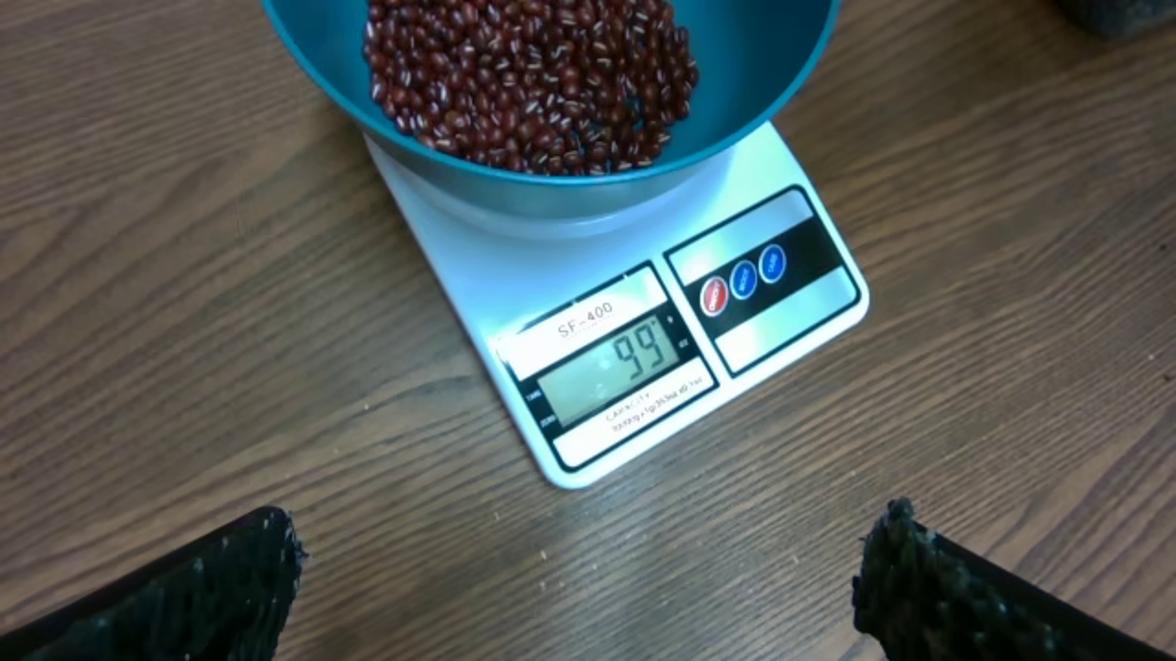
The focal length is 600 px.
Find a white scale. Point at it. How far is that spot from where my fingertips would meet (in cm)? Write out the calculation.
Where the fingertips would meet: pixel (585, 544), depth ≈ 9.5 cm
White scale: pixel (638, 309), depth ≈ 22.7 cm
Forward = object depth - fingertip depth = 22.7 - 9.5 = 13.2 cm
Right of the fingertips ≈ 1.9 cm
Down from the fingertips ≈ -4.3 cm
Straight-line distance = √(forward² + right² + down²) = √(13.2² + 1.9² + (-4.3)²) = 14.0 cm
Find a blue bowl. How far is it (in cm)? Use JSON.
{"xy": [757, 37], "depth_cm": 20.9}
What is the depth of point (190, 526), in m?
0.212
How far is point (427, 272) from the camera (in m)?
0.242
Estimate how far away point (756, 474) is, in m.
0.239
